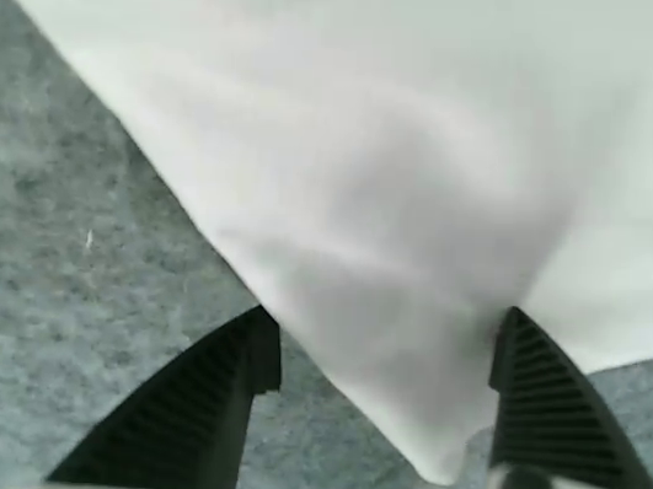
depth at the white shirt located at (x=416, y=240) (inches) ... 4.8
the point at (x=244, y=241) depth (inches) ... 4.7
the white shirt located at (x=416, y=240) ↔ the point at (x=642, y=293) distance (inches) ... 2.4
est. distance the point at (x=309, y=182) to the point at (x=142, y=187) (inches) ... 1.3
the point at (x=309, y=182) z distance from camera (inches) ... 4.4
